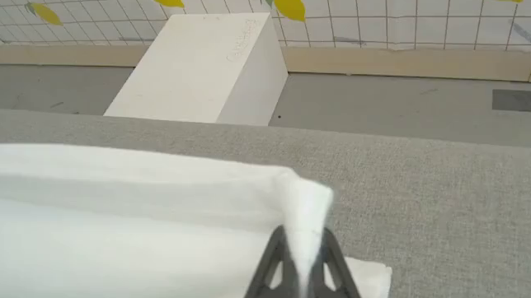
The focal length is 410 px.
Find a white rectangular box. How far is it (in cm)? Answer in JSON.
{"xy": [209, 76], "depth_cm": 67.4}
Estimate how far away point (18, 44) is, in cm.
103.9
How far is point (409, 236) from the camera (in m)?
0.21
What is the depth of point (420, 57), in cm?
72.2
